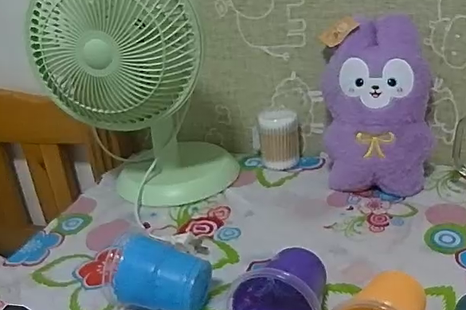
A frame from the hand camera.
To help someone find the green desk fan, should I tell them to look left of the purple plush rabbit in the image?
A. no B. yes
B. yes

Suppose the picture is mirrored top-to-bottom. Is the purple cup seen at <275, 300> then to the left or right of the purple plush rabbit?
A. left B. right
A. left

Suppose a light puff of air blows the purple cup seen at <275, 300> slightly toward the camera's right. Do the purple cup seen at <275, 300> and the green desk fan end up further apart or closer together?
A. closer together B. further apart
B. further apart

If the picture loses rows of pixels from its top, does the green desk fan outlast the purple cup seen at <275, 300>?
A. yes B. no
B. no

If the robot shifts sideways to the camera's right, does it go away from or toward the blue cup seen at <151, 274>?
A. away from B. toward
A. away from

